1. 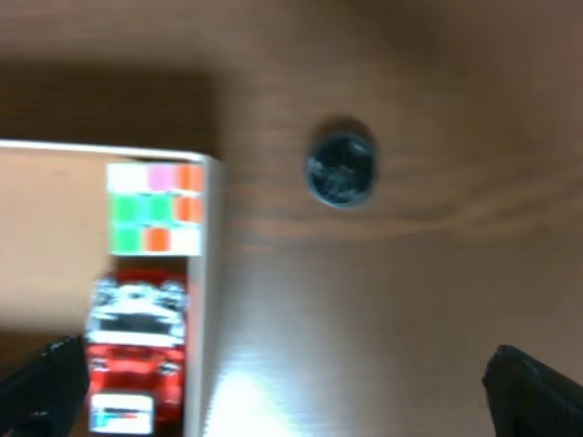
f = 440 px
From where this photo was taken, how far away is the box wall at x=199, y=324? 9.8 inches from the camera.
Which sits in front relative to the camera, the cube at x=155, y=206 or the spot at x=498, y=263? That would be the cube at x=155, y=206.
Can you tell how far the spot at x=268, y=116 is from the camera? 12.5 inches.
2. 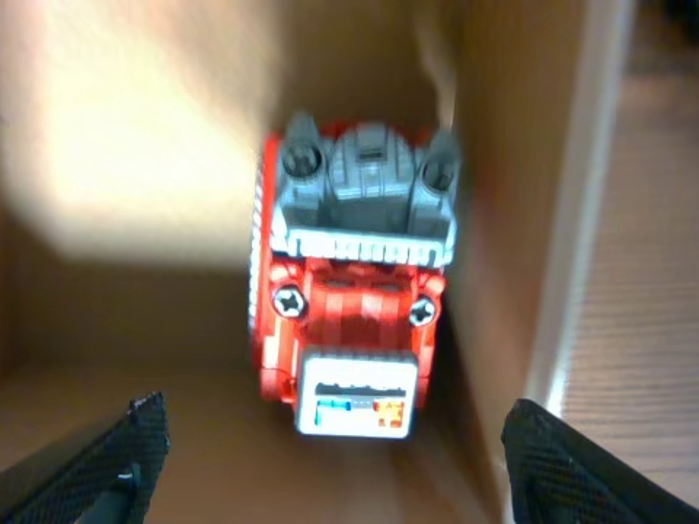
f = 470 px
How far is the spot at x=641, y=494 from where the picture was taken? 2.5 inches, roughly.
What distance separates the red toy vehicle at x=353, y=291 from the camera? Maybe 5.4 inches.
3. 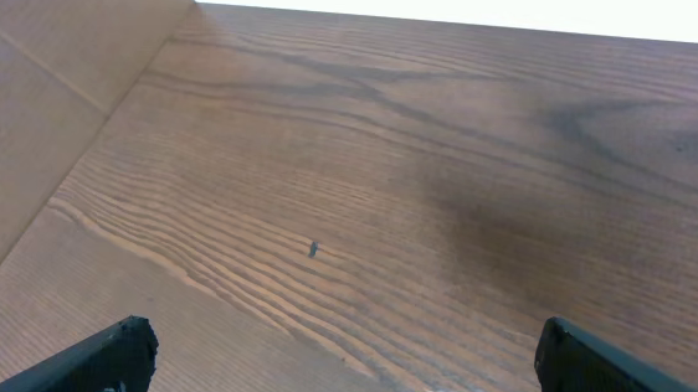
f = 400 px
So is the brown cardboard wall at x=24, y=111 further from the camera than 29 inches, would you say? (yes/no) No
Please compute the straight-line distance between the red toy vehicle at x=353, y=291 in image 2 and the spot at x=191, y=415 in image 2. About 3.5 inches.
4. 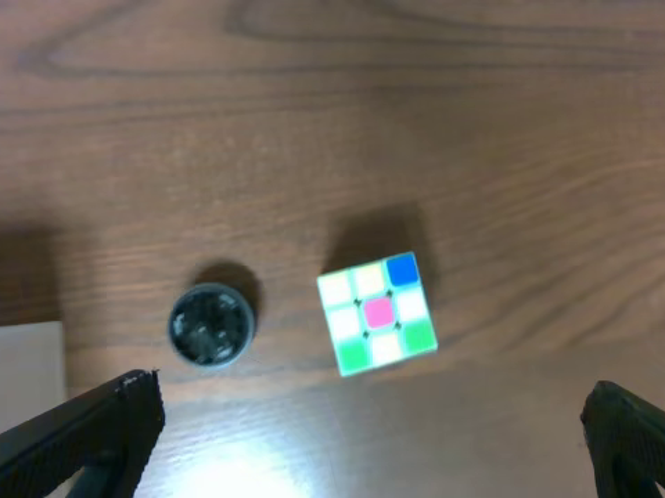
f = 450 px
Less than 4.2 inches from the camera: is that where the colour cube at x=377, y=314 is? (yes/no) No
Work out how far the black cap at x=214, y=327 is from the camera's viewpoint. Roughly 11.0 inches from the viewpoint.
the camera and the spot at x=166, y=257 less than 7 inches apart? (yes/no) No
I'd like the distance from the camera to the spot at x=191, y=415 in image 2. It's roughly 7.0 inches from the lens.
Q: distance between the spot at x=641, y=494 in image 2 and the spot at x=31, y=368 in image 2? I'd say 8.7 inches.
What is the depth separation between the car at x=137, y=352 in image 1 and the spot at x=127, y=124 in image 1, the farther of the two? By about 2.0 inches.
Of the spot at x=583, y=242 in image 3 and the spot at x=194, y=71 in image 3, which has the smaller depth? The closer one is the spot at x=583, y=242 in image 3.
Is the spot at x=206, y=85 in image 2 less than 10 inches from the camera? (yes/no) Yes
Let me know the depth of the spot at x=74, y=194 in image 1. 12.3 inches from the camera.
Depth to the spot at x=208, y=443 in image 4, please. I'd say 11.8 inches.
